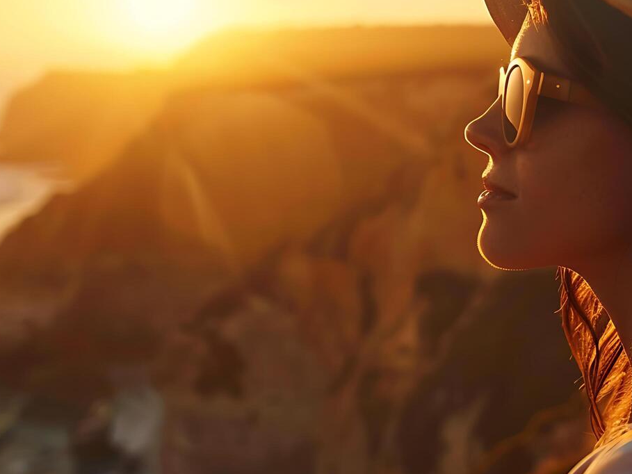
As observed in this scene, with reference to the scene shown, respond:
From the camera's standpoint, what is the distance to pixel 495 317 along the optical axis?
16.1 meters

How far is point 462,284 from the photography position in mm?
17715

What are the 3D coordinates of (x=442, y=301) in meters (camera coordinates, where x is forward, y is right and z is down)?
(17.71, 2.61, 1.33)

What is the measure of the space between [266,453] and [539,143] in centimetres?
1959

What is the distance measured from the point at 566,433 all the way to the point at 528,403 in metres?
4.39

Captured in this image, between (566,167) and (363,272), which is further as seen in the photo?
(363,272)

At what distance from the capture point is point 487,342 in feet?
51.3

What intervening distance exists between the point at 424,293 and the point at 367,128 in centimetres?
2503

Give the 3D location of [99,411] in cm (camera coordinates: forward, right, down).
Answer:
(2955, -716, 580)

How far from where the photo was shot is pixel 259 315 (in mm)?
22386

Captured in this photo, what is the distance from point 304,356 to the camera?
22.2m

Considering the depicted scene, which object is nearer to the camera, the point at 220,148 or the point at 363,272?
the point at 363,272

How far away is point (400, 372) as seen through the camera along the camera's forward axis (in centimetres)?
1705

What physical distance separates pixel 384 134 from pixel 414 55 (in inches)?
475

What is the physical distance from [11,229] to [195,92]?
512 inches

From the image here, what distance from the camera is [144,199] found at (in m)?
41.9

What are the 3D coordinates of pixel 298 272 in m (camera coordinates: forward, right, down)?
(22.91, -0.44, 0.94)

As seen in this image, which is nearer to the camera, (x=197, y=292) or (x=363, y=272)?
(x=363, y=272)

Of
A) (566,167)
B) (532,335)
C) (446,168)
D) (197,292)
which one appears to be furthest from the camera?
(197,292)

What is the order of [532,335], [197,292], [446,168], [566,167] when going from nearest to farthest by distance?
[566,167]
[532,335]
[446,168]
[197,292]

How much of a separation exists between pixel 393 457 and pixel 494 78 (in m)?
11.6

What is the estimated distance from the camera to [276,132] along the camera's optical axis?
1745 inches

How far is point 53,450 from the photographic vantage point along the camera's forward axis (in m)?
28.0
